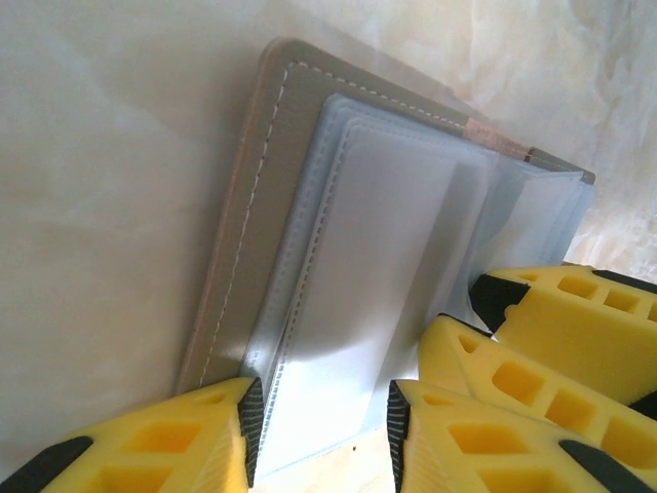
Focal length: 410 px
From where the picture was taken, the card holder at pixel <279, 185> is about 0.077 meters away.
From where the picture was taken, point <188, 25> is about 0.061 meters away.
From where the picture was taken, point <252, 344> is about 0.087 meters away.
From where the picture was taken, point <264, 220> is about 0.077 meters away.
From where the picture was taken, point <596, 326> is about 0.116 meters away.
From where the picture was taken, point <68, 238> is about 0.062 meters away.
